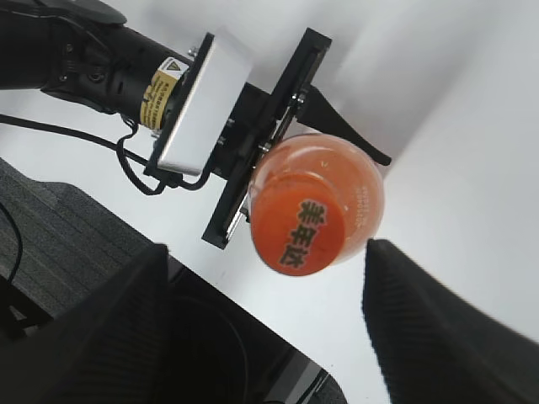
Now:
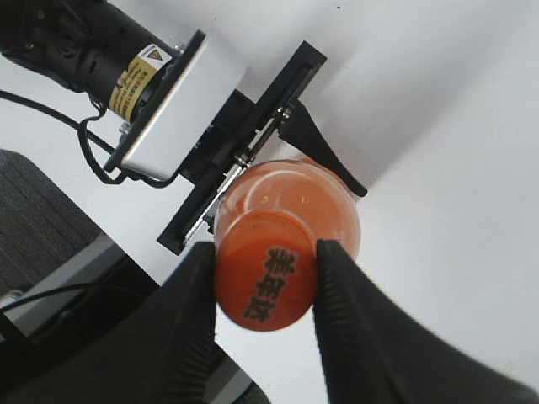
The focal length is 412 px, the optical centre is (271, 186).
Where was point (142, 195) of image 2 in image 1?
[183, 205]
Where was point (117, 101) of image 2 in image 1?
[146, 115]
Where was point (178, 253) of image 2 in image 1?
[222, 248]
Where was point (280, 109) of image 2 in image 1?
[294, 96]
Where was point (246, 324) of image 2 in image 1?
[282, 270]
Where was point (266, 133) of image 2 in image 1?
[284, 120]
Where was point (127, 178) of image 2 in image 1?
[166, 187]
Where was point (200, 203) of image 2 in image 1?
[235, 196]
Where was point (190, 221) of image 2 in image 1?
[229, 216]
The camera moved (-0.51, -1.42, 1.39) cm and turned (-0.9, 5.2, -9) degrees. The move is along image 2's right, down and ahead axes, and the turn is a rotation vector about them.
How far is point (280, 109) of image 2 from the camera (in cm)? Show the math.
Same point in image 1: (294, 96)
Lens distortion: small
With the camera's turn undone = (294, 96) rotated by (0.9, -5.2, 9) degrees = (271, 91)
Shift in y = 91 - 109 = -18 px
Pixels from centre = 91 - 186 = -95 px
Depth = (focal length · move down - pixels from centre · move ahead) / shift = (412 · (-1.42) - (-95) · 1.39) / (-18) = (-585.04 - (-132.05)) / (-18) = -452.99 / (-18) = 25.2 cm
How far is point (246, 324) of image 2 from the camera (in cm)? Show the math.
Same point in image 1: (282, 270)
Lens distortion: small
With the camera's turn undone = (282, 270) rotated by (0.9, -5.2, 9) degrees = (232, 261)
Shift in y = 261 - 324 = -63 px
Pixels from centre = 261 - 186 = 75 px
Depth = (focal length · move down - pixels from centre · move ahead) / shift = (412 · (-1.42) - 75 · 1.39) / (-63) = (-585.04 - 104.25) / (-63) = -689.29 / (-63) = 10.9 cm
